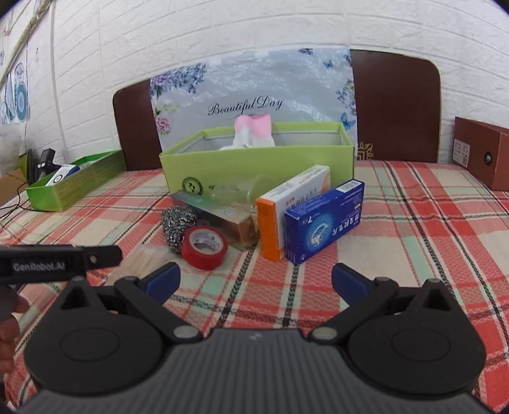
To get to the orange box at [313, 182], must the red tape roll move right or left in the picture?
right
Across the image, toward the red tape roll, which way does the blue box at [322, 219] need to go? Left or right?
left
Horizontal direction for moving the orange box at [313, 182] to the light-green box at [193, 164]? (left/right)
left
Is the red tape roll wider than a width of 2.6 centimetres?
yes
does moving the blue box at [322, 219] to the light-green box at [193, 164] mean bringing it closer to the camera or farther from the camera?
farther
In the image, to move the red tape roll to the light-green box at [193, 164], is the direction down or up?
up
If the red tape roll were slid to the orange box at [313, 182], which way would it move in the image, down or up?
up
